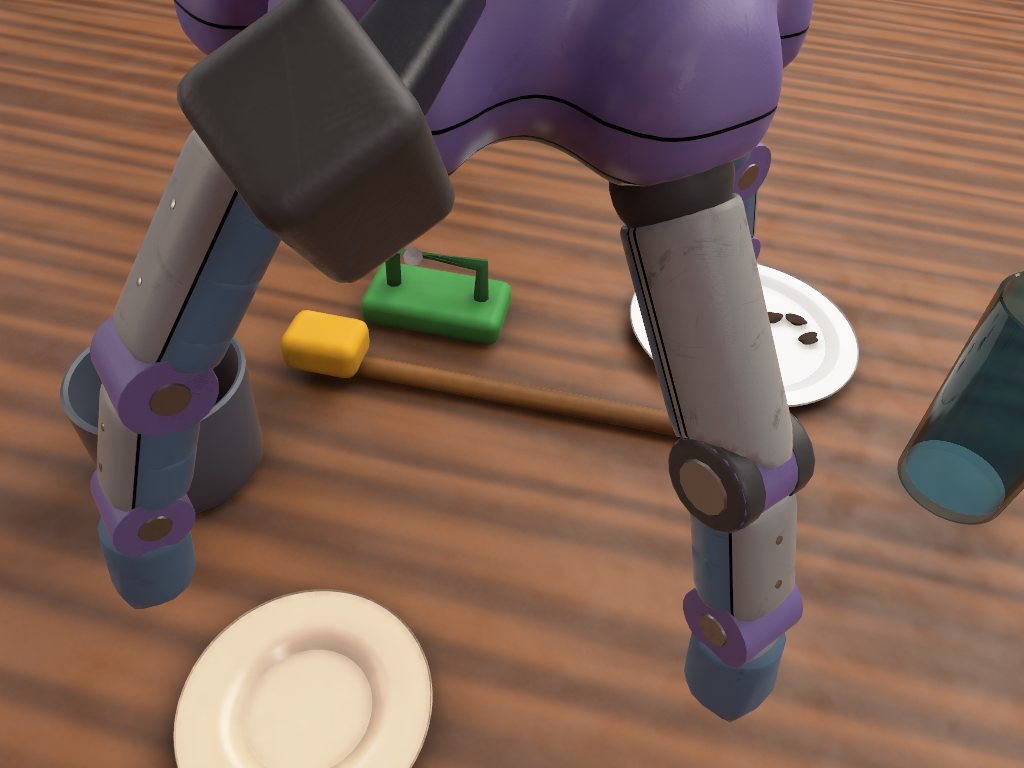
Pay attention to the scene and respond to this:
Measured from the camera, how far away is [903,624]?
44.5 centimetres

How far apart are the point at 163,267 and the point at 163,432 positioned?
0.040m

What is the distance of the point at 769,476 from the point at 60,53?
1.043 m

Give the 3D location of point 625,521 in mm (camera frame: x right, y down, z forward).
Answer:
(72, 87, 485)

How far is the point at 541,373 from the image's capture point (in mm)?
575

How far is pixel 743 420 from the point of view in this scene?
148 mm

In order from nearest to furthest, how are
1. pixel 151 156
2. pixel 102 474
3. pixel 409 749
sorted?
pixel 102 474 < pixel 409 749 < pixel 151 156

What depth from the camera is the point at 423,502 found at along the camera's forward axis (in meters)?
0.486

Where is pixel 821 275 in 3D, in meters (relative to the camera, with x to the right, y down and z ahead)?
(0.275, -0.096, 0.683)

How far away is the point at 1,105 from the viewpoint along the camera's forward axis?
2.674 feet

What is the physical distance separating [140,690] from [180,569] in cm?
24.0

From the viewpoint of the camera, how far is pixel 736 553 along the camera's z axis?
161mm

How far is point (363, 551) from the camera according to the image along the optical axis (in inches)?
18.05

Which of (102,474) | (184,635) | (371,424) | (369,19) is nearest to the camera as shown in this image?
(369,19)

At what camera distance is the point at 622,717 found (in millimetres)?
398

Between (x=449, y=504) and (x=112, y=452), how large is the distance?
0.322 m

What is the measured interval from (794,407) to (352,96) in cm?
54.7

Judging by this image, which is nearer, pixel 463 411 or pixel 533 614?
pixel 533 614

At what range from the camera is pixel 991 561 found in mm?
479

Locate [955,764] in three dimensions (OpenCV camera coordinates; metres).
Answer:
(0.225, 0.193, 0.391)

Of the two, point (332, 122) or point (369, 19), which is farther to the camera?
point (369, 19)

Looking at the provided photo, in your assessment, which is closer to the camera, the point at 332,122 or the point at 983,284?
the point at 332,122

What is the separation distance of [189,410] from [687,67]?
126 mm
